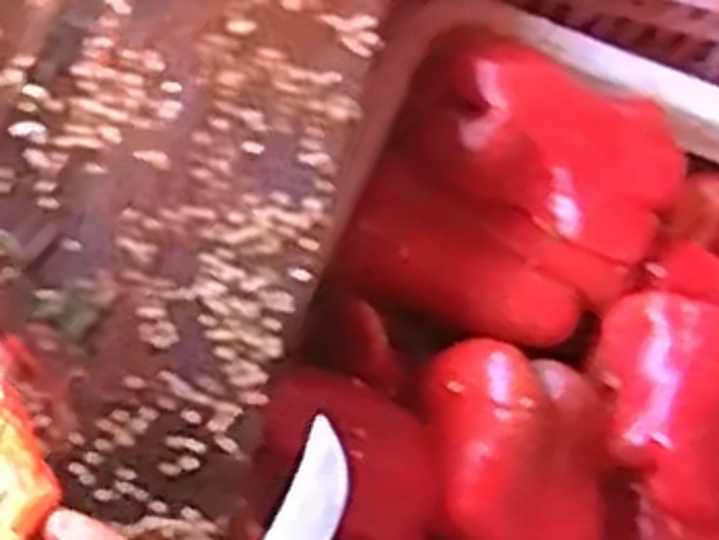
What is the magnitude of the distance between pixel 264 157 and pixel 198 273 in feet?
0.190

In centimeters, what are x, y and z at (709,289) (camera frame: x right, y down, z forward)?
(15.9, 1.0, 68.2)

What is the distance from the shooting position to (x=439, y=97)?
689 millimetres

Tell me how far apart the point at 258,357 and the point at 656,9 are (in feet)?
1.182

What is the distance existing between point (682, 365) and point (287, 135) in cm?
20.5

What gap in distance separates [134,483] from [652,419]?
24.3 centimetres

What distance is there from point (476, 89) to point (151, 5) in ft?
0.573

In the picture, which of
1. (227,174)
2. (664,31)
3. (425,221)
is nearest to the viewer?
(227,174)

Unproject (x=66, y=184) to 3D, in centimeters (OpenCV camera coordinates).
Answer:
(-11.8, -3.5, 55.5)

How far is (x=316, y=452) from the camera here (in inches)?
16.16

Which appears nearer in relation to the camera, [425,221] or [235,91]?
[235,91]

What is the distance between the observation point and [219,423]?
537 millimetres

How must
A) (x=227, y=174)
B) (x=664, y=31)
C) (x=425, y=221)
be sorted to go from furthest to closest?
(x=664, y=31), (x=425, y=221), (x=227, y=174)

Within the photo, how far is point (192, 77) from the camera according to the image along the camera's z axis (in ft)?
1.912

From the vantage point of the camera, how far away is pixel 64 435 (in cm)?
52.1

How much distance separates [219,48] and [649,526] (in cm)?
29.3

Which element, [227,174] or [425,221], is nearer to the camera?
[227,174]

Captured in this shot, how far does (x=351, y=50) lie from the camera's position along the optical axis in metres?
0.603

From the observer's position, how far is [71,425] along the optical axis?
1.713ft

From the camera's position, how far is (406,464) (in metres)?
0.606

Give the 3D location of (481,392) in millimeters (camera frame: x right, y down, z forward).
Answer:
(51, 53, 616)

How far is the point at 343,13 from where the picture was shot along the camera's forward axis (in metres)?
0.609
